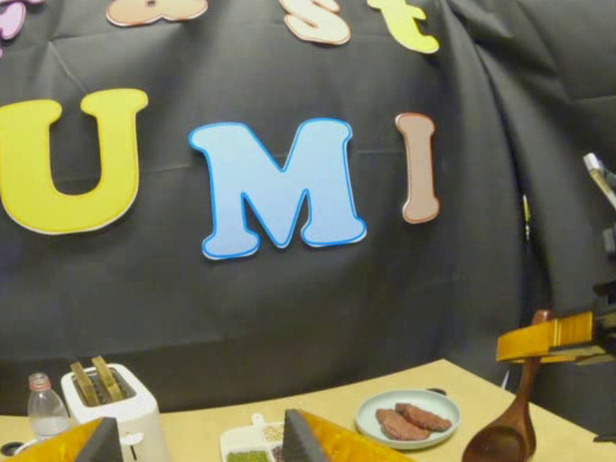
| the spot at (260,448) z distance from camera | 576 mm |
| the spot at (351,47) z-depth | 869 mm |
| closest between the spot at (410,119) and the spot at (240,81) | the spot at (240,81) |
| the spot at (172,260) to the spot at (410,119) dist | 709 mm |
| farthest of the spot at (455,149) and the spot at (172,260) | the spot at (455,149) |
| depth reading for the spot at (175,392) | 719 mm |
